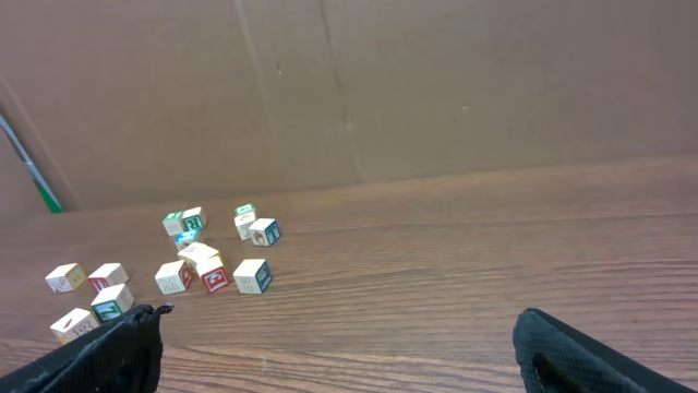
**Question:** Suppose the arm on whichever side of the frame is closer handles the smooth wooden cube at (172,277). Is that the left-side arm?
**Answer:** yes

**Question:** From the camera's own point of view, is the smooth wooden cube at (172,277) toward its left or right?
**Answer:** left

